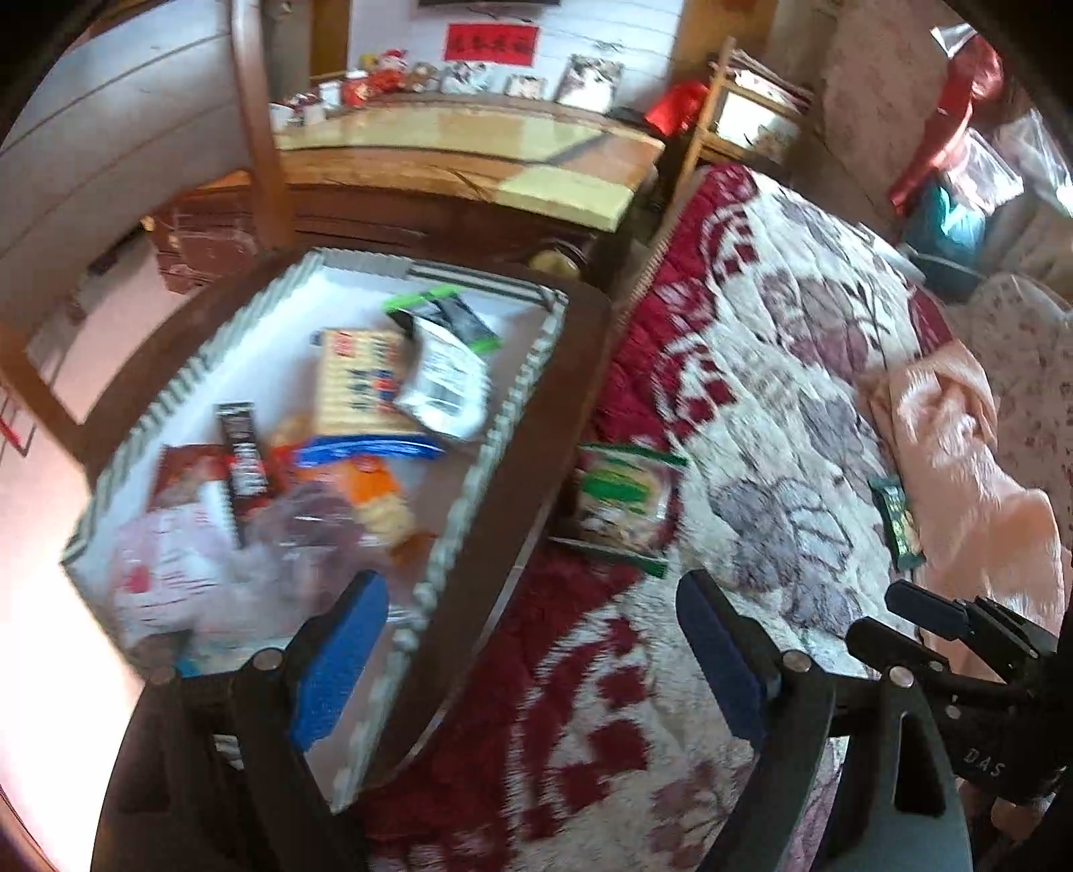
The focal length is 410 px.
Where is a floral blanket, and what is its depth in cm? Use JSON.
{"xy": [587, 746], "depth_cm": 16.6}
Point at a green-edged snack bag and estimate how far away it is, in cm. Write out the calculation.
Position in the image: (624, 485)
Edge pixels: (606, 562), (637, 446)
Size in the image = √((637 − 606)² + (562 − 446)²) = 120 px
True size ≈ 6.9 cm
Distance = focal length × true size / size in the image = 410 × 6.9 / 120 = 23.6 cm
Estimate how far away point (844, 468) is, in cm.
29.0
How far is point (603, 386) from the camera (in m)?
0.315
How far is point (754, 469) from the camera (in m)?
0.270
